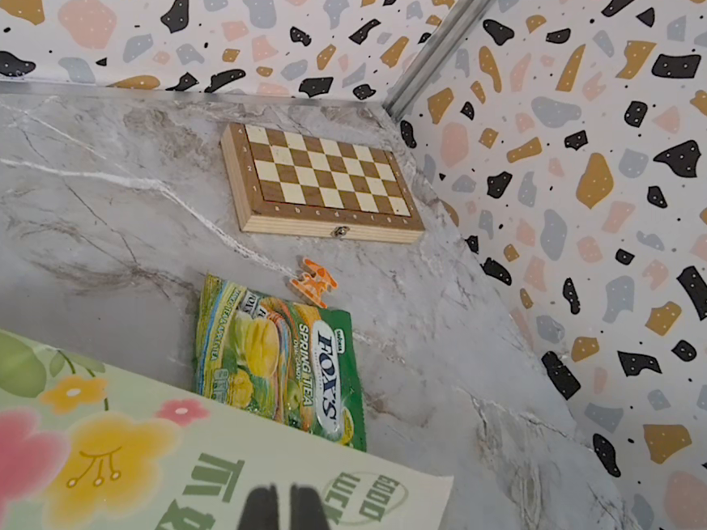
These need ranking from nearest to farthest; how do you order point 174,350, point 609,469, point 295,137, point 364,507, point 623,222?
point 364,507 < point 174,350 < point 295,137 < point 623,222 < point 609,469

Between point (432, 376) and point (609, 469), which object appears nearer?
point (432, 376)

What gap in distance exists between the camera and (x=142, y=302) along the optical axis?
0.453 m

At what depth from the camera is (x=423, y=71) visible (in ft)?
2.735

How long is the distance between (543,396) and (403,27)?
0.483 m

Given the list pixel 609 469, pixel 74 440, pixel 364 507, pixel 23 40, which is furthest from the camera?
pixel 609 469

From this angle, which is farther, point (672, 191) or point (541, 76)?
point (541, 76)

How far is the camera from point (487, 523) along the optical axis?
21.39 inches

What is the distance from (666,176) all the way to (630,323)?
6.60 inches

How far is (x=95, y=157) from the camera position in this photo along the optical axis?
49.7cm

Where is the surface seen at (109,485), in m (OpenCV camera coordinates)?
(-0.091, 0.075, 0.199)

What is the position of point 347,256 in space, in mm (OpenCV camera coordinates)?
(-11, -11, 621)

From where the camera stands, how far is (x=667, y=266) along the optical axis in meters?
0.675

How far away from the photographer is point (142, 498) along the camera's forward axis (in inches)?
7.55

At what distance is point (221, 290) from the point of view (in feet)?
1.533

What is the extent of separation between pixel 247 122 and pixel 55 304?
0.318 m

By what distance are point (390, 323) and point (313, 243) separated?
11.5 cm

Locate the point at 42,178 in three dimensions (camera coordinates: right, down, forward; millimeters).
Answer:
(-280, -72, 455)

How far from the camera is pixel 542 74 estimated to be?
0.735 metres

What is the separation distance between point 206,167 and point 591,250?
487mm

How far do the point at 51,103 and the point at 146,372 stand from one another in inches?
10.84

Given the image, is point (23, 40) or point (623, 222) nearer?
point (23, 40)

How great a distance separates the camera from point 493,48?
773mm
